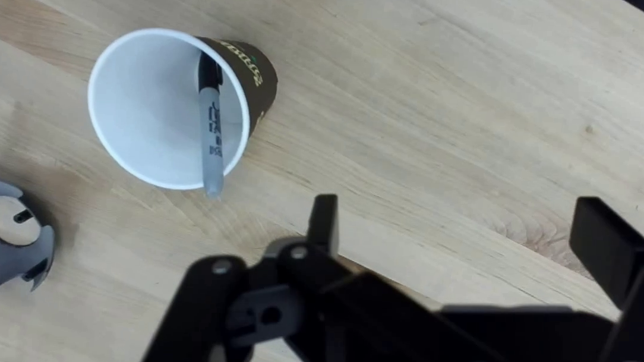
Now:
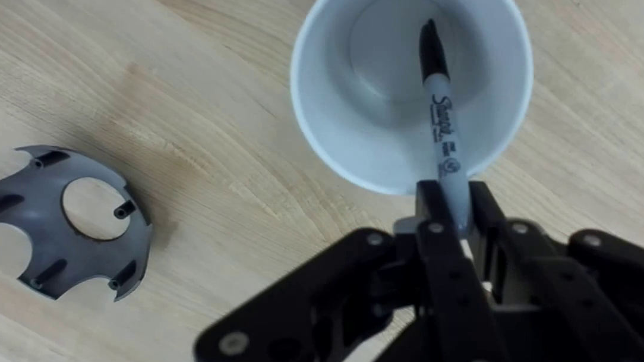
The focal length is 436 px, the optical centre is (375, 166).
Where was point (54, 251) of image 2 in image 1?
out of view
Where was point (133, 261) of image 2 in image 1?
[46, 259]
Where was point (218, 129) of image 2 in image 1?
[93, 145]
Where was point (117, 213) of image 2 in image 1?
[16, 219]
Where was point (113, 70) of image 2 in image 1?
[4, 108]
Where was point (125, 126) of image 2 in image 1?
[22, 151]
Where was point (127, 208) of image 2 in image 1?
[25, 214]
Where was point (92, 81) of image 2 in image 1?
out of view
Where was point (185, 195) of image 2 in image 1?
[79, 201]
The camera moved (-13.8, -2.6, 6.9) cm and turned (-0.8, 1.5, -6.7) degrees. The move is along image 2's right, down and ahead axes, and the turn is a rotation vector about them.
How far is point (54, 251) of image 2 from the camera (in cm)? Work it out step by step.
In image 1: out of view, so can't triangulate
Estimated depth ≈ 31.7 cm
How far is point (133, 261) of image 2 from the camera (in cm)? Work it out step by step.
In image 1: (46, 259)
Lens distortion: small
Corrected for the turn = (46, 259) rotated by (0.8, -1.5, 6.7) degrees = (20, 214)
Shift in x = 20 - 133 = -113 px
Pixels from centre = 20 - 375 = -355 px
Depth = (focal length * move right - pixels from centre * move ahead) / shift = (436 * (-13.8) - (-355) * 6.9) / (-113) = (-6016.8 - (-2449.5)) / (-113) = -3567.3 / (-113) = 31.6 cm
